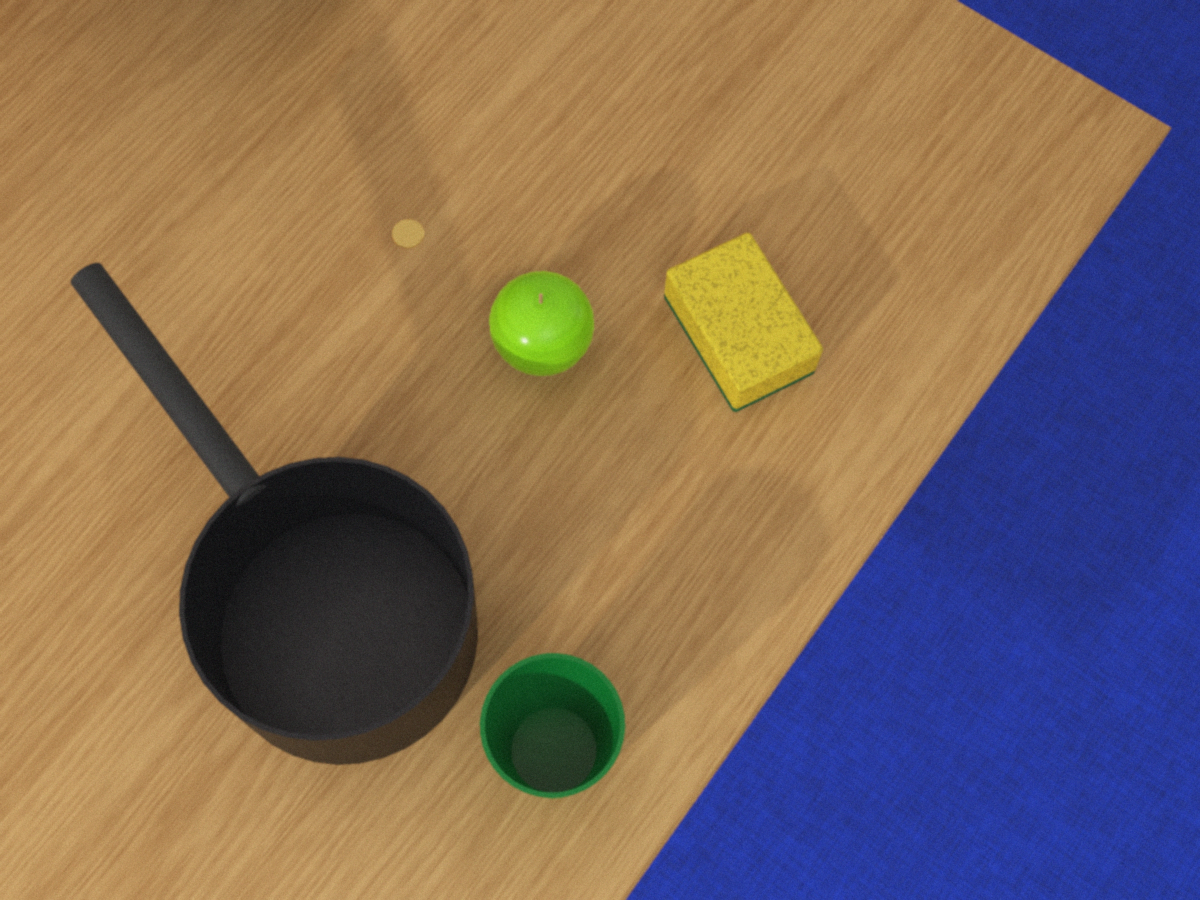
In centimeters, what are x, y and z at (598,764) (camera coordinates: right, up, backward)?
(-0.1, -18.8, -94.1)

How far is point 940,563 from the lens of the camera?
6.001 feet

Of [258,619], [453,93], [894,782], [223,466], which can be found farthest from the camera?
[894,782]

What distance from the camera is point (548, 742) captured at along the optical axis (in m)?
0.973

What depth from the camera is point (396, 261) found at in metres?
1.095

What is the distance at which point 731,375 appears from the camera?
1.026 metres

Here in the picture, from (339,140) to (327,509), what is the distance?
0.286 metres

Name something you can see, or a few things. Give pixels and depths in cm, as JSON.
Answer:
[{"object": "coin", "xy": [408, 233], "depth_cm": 110.1}, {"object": "sponge", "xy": [742, 322], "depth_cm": 103.9}]

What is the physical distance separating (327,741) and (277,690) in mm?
108

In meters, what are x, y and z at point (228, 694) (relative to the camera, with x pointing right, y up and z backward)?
(-0.225, -0.148, -0.953)

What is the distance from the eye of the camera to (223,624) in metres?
0.996

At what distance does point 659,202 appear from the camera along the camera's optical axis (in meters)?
1.116

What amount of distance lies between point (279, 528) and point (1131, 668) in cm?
114.3

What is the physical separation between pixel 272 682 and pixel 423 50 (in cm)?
47.9

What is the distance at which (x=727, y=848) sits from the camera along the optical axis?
5.606ft

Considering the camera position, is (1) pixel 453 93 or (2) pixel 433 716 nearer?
(2) pixel 433 716

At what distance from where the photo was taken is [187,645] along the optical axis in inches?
35.37

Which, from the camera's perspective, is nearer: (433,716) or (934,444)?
(433,716)
